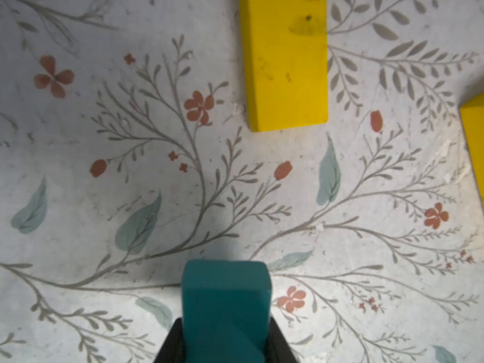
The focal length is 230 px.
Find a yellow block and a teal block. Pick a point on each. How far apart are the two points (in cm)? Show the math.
Yellow block: at (282, 16), depth ≈ 8.1 cm
Teal block: at (227, 289), depth ≈ 7.4 cm
Gap across the image ≈ 8.9 cm
Depth gap = 8.1 − 7.4 = 0.7 cm
Straight-line distance = √(gap across the image² + depth gap²) = √(8.9² + 0.7²) = 8.9 cm
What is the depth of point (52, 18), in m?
0.086
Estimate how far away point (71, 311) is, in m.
0.112
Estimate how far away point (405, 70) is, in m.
0.104
